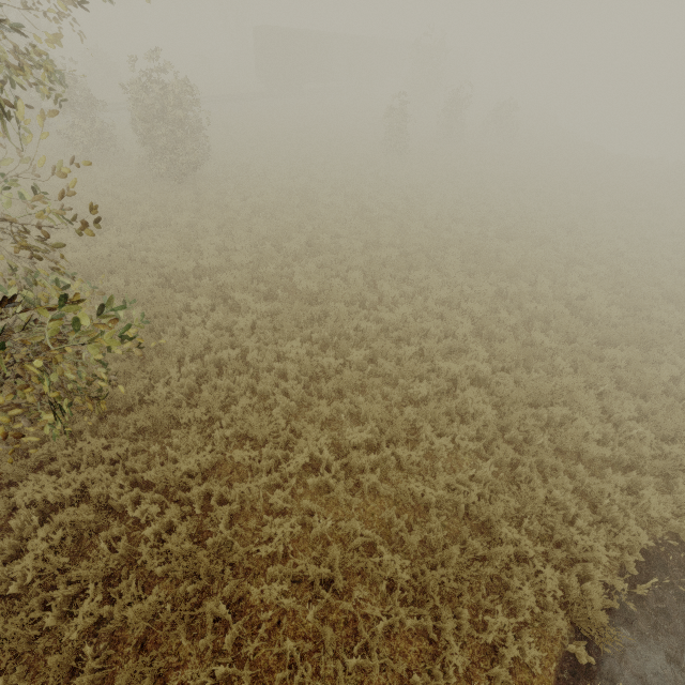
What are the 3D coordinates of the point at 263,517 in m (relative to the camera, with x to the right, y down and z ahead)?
(-1.28, 2.85, 5.58)

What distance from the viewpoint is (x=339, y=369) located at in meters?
8.40

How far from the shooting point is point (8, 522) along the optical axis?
5.34m

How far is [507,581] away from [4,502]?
25.9ft

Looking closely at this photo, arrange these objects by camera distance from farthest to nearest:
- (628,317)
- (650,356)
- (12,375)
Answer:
(628,317) > (650,356) > (12,375)

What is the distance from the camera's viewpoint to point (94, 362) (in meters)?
4.75

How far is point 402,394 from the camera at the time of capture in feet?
25.4

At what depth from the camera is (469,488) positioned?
6.31 metres

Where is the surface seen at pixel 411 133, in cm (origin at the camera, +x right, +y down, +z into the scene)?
(565, -1713, 2805)

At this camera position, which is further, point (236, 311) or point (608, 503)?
point (236, 311)

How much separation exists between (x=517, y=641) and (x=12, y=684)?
249 inches

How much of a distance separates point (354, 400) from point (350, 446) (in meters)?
1.16

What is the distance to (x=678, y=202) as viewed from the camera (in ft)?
67.6

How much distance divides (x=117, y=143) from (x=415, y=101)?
28993mm

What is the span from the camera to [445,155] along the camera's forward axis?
2286 centimetres

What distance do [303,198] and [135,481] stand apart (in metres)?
12.6

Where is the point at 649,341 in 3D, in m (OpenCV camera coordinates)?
(8.90, -0.02, 9.95)

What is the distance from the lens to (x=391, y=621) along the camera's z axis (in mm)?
4727

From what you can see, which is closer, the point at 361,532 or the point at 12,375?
the point at 12,375

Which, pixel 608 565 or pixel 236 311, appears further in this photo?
pixel 236 311

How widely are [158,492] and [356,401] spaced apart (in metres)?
4.02

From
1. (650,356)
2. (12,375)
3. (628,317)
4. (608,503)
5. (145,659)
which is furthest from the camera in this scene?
(628,317)

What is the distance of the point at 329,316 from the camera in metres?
9.84
